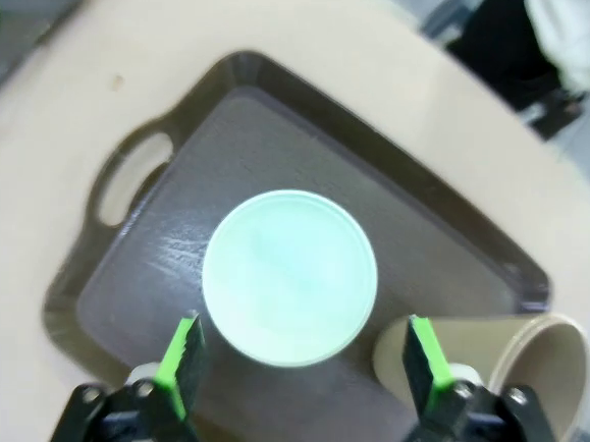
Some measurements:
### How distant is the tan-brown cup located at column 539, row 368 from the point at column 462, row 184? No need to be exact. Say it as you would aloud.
Eight inches

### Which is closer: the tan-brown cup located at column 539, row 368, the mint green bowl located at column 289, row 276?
The tan-brown cup

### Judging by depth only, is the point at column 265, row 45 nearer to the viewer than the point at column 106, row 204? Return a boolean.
False

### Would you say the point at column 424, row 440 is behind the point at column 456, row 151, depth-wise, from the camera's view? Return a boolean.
False

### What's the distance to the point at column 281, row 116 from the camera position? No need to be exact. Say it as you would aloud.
Twelve inches

